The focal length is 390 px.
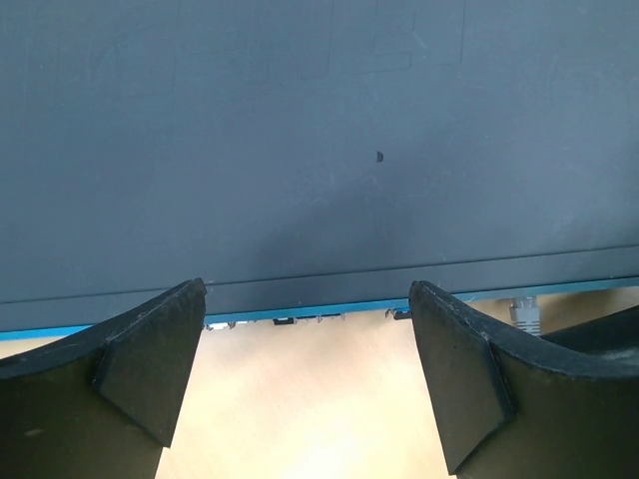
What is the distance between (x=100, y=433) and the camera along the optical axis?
8.2 centimetres

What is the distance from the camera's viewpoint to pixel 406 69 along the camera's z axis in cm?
20.1

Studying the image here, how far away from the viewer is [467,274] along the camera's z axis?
0.201 meters

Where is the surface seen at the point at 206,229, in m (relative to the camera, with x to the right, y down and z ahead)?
(-0.061, -0.008, 0.205)

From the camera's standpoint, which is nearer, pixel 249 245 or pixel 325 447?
pixel 249 245

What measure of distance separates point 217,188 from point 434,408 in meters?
0.147

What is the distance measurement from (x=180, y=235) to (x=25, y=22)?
0.141 m

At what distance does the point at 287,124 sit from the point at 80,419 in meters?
0.163

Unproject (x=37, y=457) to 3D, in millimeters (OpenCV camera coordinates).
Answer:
(-49, 37, 67)

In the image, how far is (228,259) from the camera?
20.4 cm

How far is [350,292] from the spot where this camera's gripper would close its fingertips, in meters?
0.057

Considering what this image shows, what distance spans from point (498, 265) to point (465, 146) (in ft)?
0.210

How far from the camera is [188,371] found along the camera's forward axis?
0.135 metres

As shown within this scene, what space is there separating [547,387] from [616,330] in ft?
0.560

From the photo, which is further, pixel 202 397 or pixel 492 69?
pixel 202 397

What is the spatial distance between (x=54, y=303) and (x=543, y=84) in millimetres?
282

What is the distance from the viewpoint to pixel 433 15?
200 millimetres

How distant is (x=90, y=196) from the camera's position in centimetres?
20.7

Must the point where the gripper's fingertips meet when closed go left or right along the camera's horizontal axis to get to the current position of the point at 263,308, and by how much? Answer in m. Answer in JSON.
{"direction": "left", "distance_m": 0.025}

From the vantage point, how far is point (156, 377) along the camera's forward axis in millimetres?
109

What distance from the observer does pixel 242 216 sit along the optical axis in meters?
0.204

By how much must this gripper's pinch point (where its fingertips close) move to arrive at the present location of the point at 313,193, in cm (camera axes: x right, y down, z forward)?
(0.1, -4.3, 5.3)

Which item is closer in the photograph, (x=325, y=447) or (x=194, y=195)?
(x=194, y=195)

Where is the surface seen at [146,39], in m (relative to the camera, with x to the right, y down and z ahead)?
(-0.093, -0.109, 0.205)

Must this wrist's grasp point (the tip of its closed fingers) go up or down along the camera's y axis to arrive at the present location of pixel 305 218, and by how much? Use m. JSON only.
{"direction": "up", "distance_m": 0.030}
